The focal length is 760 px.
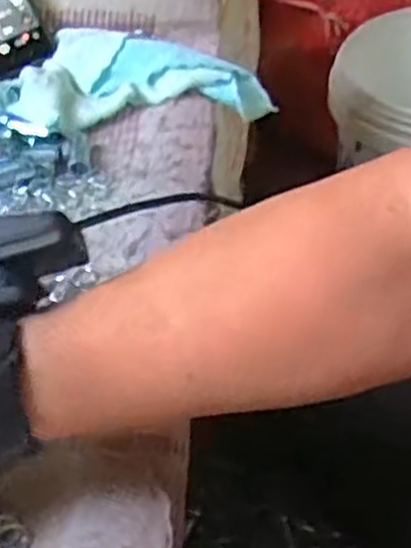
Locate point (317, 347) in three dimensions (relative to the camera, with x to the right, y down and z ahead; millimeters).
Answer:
(39, 25, 266)

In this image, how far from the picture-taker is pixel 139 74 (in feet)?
1.785

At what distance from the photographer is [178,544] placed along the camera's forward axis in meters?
0.303

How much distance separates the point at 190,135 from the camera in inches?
19.93

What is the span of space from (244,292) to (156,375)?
0.042m

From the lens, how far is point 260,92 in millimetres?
552

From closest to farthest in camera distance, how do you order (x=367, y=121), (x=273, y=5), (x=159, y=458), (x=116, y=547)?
1. (x=116, y=547)
2. (x=159, y=458)
3. (x=367, y=121)
4. (x=273, y=5)

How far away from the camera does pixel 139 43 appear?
0.559 m

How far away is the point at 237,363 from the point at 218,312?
1.9cm

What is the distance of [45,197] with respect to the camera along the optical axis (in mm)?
470

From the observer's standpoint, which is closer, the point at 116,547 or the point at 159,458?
the point at 116,547

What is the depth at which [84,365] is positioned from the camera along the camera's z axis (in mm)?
261

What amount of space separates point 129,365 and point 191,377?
0.073 feet

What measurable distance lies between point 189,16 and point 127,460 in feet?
1.272

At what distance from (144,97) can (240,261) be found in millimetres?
303

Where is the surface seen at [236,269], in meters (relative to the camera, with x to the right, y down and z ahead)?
(0.010, -0.002, 0.264)

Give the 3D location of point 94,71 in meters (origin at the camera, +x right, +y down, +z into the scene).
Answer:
(-0.082, -0.149, 0.550)

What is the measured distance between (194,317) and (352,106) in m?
0.618

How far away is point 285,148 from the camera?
1062mm

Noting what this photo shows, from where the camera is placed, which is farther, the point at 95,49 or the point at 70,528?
the point at 95,49

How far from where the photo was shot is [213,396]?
0.272 metres

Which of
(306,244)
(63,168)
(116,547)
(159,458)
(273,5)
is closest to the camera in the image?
(306,244)

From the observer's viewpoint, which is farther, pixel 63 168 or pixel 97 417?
pixel 63 168
